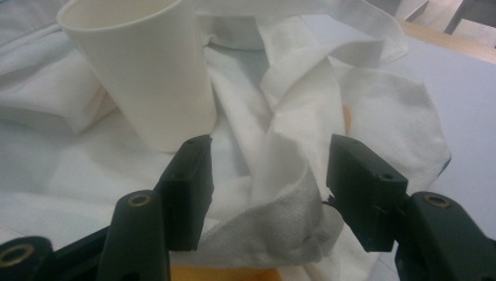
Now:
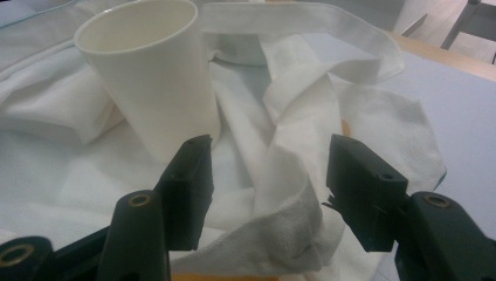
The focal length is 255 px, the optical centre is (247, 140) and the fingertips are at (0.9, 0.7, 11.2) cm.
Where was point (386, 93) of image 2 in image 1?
[389, 76]
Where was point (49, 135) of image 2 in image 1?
[39, 124]
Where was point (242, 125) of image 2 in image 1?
[239, 113]
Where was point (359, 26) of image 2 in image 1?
[360, 7]
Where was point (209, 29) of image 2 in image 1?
[204, 12]
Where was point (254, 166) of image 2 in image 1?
[251, 154]
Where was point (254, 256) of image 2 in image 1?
[250, 247]
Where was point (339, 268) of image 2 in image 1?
[339, 257]
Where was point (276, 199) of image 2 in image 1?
[274, 187]
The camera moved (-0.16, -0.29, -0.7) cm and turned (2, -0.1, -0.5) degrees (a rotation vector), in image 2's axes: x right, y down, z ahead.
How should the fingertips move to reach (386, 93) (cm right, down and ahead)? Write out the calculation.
In image 1: (389, 76)
Lens distortion: small
With the camera's turn undone = (389, 76) rotated by (-2, 0.1, 0.5) degrees = (389, 87)
Shift in y = 87 - 93 = -6 px, too small to triangulate
Depth: about 18.1 cm
Right of the camera = (x - centre x) * depth / focal length = (386 - 247) * 18.1 / 255 = 9.9 cm
Down from the camera = (y - centre y) * depth / focal length = (93 - 140) * 18.1 / 255 = -3.3 cm
Offset = (right, down, depth) - fingertips = (9.9, -3.3, 18.1) - (0.9, 0.7, 11.2) = (9.0, -4.0, 6.9) cm
Is that point where the fingertips would close? no
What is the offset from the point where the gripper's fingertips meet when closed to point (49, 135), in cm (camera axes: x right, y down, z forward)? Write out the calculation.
In image 1: (39, 124)
Lens distortion: small
With the camera's turn undone = (39, 124) rotated by (-2, 0.1, 0.5) degrees = (40, 131)
Shift in x = 40 - 49 = -9 px, too small to triangulate
Depth: about 20.6 cm
Right of the camera: about -16.2 cm
Down from the camera: about -0.4 cm
Offset = (right, down, depth) - fingertips = (-16.2, -0.4, 20.6) - (0.9, 0.7, 11.2) = (-17.1, -1.1, 9.4) cm
Is that point where the fingertips would close? no
